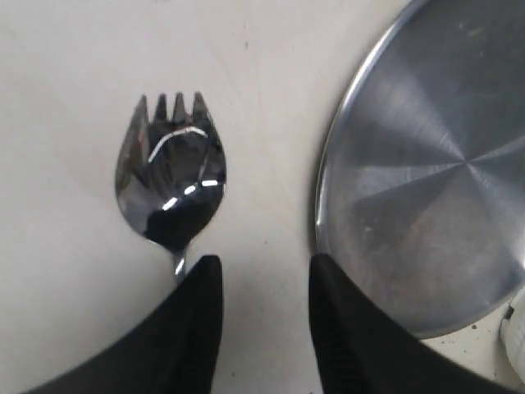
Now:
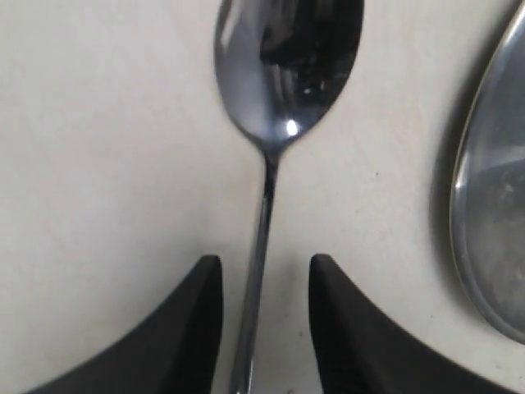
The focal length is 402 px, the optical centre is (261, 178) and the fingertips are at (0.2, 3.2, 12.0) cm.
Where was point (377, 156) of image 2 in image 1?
[263, 230]
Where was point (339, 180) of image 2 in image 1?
[237, 254]
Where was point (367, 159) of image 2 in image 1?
[255, 234]
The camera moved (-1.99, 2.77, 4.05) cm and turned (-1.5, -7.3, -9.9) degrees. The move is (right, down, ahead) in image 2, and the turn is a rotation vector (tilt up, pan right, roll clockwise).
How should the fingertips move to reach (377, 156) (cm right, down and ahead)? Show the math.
In image 1: (263, 230)
Lens distortion: small
Corrected for the turn = (263, 230) rotated by (1.5, 7.3, 9.9) degrees = (306, 224)
Parallax in x = 306 − 377 = -71 px
Pixels from centre = 306 − 261 = 45 px
Depth = (focal length × move right − pixels from centre × move ahead) ÷ parallax = (402 × (-1.99) − 45 × 4.05) ÷ (-71) = (-799.98 − 182.25) ÷ (-71) = -982.23 ÷ (-71) = 13.8 cm
Right of the camera = (x − centre x) × depth ÷ focal length = (377 − 261) × 13.8 ÷ 402 = 4.0 cm
Down from the camera = (y − centre y) × depth ÷ focal length = (156 − 178) × 13.8 ÷ 402 = -0.8 cm
Offset = (right, down, depth) − fingertips = (4.0, -0.8, 13.8) − (0.2, 3.2, 12.0) = (3.8, -4.0, 1.8) cm
Would the fingertips close on that exact spot? no
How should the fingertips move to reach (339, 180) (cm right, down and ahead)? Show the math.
In image 1: (237, 254)
Lens distortion: small
Corrected for the turn = (237, 254) rotated by (1.5, 7.3, 9.9) degrees = (276, 242)
Parallax in x = 276 − 339 = -63 px
Pixels from centre = 276 − 261 = 15 px
Depth = (focal length × move right − pixels from centre × move ahead) ÷ parallax = (402 × (-1.99) − 15 × 4.05) ÷ (-63) = (-799.98 − 60.75) ÷ (-63) = -860.73 ÷ (-63) = 13.7 cm
Right of the camera = (x − centre x) × depth ÷ focal length = (339 − 261) × 13.7 ÷ 402 = 2.7 cm
Down from the camera = (y − centre y) × depth ÷ focal length = (180 − 178) × 13.7 ÷ 402 = 0.1 cm
Offset = (right, down, depth) − fingertips = (2.7, 0.1, 13.7) − (0.2, 3.2, 12.0) = (2.5, -3.1, 1.7) cm
Would the fingertips close on that exact spot? no
